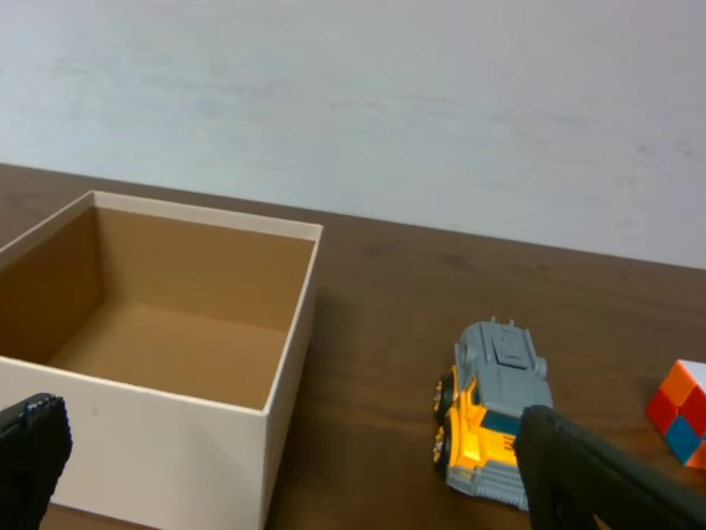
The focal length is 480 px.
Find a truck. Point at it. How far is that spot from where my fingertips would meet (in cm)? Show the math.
Where the fingertips would meet: at (287, 438), depth ≈ 9.5 cm
Truck: at (493, 383), depth ≈ 26.8 cm
Ahead = object depth − fingertip depth = 26.8 − 9.5 = 17.3 cm
Right of the fingertips ≈ 11.6 cm
Down from the fingertips ≈ 3.3 cm
Distance = √(ahead² + right² + down²) = √(17.3² + 11.6² + 3.3²) = 21.1 cm
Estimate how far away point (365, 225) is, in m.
0.591
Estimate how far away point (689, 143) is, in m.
0.495
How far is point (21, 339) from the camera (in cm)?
30.9
